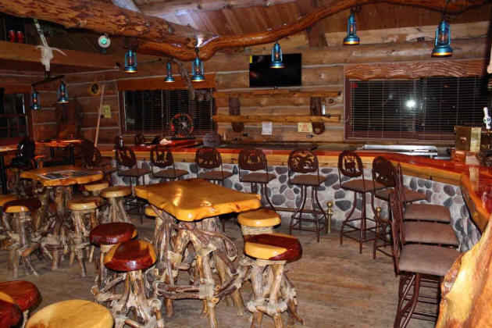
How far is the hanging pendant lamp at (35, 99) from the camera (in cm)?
723.4
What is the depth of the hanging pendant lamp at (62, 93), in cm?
636.3
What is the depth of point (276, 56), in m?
5.320
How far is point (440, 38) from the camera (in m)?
4.359
